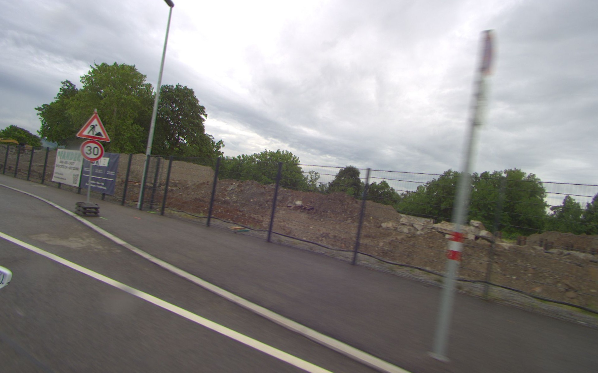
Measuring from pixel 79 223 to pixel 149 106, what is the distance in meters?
62.7

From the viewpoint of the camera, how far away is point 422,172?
6.07 meters

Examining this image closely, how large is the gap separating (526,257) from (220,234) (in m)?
13.3

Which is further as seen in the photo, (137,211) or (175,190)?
(175,190)

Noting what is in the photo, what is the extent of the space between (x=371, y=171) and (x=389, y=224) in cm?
1549

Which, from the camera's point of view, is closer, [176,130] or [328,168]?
[328,168]

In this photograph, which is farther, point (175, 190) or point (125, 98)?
point (125, 98)

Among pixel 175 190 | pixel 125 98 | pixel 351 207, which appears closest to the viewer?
pixel 351 207

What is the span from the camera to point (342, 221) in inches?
838

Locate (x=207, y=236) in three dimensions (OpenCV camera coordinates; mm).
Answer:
(-2399, 1025, 7941)

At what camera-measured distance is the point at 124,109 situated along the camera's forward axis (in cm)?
5713

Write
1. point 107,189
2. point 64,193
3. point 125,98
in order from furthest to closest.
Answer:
1. point 125,98
2. point 64,193
3. point 107,189

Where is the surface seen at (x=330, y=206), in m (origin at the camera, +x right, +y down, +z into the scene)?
(2.33, 0.89, 23.81)

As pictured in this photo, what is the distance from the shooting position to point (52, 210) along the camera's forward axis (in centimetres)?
925

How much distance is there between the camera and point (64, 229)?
22.4 ft

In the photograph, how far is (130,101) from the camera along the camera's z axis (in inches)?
2261

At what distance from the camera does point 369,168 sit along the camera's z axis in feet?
22.1

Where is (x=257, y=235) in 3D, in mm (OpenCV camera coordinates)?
(-1249, 1154, 8993)

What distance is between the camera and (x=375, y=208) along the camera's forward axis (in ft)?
85.9

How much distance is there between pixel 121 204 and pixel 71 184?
502 centimetres

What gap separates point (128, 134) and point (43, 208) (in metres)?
55.2

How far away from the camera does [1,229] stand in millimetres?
6137

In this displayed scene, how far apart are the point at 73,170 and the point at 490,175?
88.6 metres
